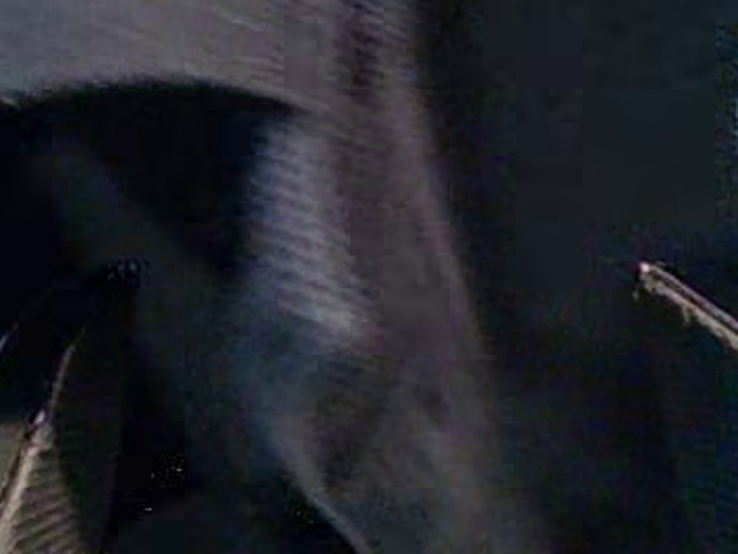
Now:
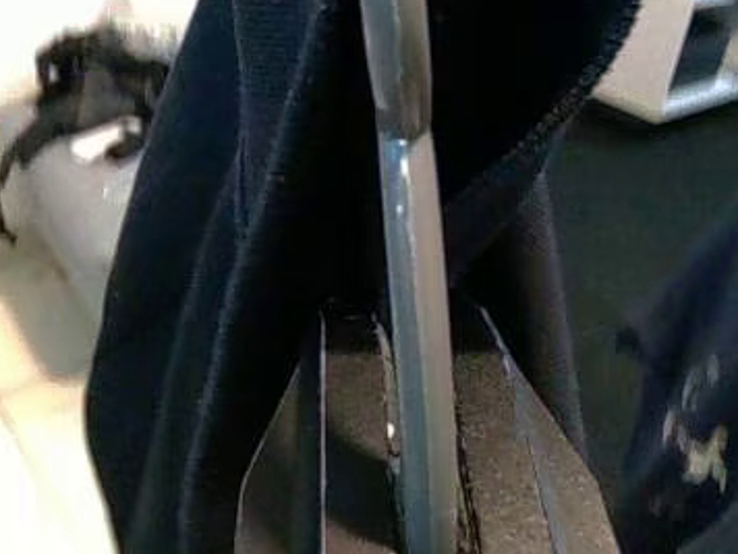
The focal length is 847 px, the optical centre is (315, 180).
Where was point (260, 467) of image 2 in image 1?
on the gripper
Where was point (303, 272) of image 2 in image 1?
moved
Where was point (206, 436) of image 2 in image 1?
on the gripper
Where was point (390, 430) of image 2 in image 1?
moved
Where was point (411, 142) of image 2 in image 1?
moved
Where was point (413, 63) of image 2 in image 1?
moved
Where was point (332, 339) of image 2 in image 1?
on the gripper
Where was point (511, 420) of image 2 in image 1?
on the gripper
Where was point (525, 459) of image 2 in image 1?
on the gripper
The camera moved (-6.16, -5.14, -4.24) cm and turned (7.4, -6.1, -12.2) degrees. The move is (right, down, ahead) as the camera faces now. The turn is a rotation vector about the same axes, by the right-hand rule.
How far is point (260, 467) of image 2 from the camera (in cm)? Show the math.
Same point in image 1: it moves with the camera, so can't triangulate
Estimated depth ≈ 7.3 cm
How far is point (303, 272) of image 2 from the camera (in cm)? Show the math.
Same point in image 1: it moved, so can't triangulate
Estimated depth ≈ 8.8 cm
